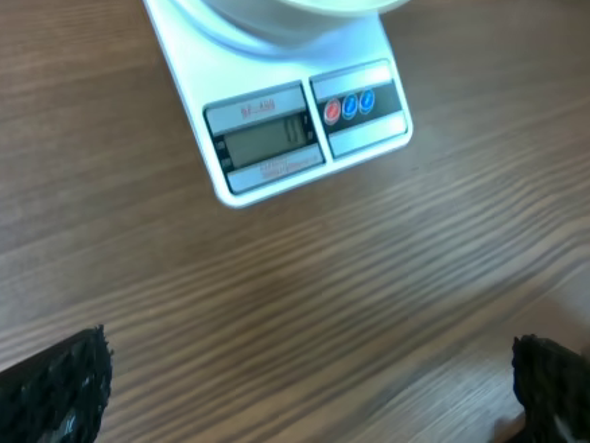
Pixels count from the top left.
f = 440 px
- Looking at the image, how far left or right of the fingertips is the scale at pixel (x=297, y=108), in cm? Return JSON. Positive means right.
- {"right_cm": -1.6}
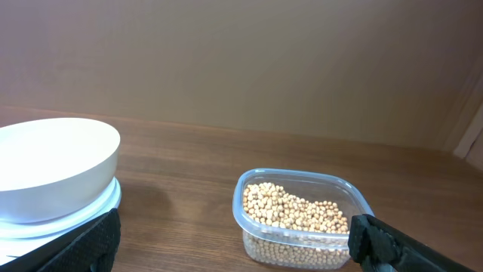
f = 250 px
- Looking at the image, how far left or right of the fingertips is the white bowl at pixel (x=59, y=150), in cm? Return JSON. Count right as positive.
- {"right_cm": -26.5}
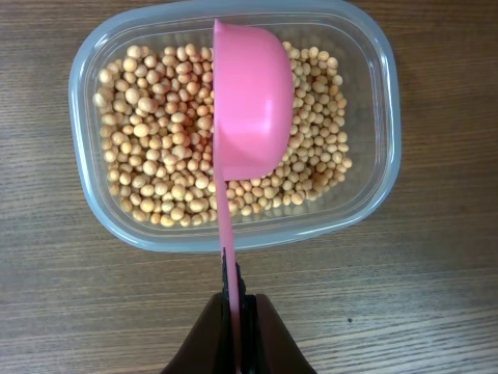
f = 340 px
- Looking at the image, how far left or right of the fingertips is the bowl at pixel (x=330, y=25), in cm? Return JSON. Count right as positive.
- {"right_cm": 4.5}
